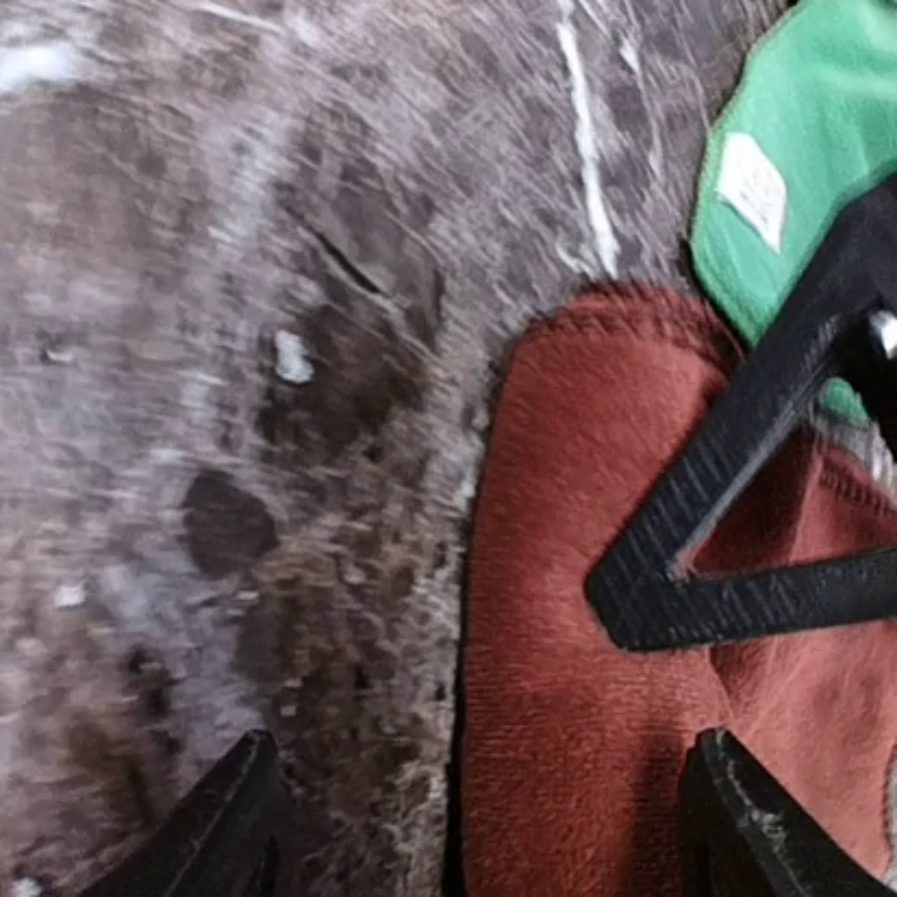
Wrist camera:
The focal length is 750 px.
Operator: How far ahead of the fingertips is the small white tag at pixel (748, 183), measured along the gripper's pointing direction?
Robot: Around 15 cm.
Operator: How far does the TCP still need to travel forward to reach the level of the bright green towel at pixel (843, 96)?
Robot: Around 20 cm.
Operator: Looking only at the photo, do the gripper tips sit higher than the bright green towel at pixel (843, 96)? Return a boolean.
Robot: False.
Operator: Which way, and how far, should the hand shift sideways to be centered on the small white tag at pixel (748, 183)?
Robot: Right: 8 cm.
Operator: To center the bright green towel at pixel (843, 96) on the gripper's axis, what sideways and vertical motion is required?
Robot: Right: 13 cm and up: 8 cm.
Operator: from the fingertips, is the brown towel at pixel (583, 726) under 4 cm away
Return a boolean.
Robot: True
